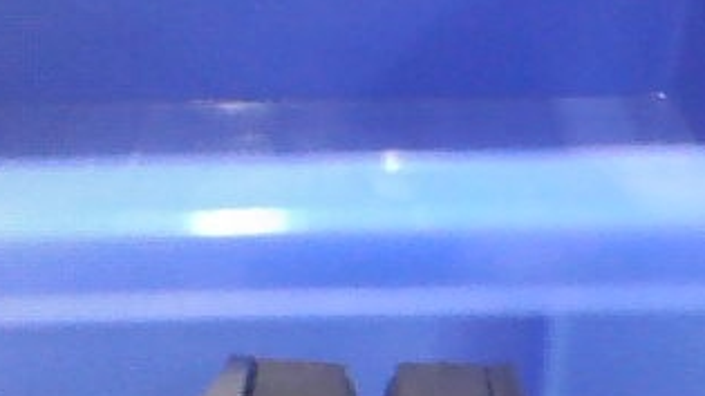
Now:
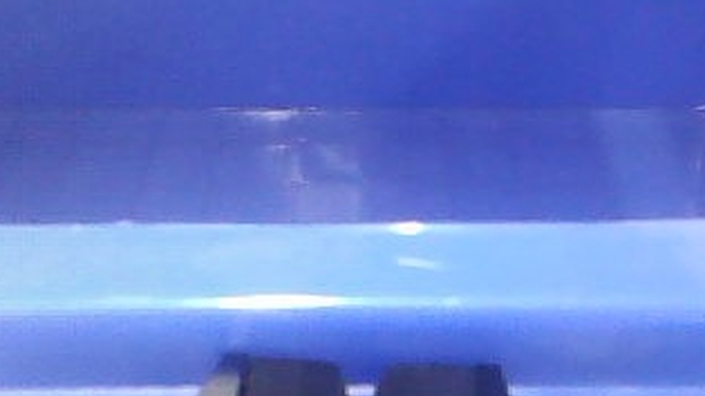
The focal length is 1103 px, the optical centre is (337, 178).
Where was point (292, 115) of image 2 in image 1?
[271, 107]
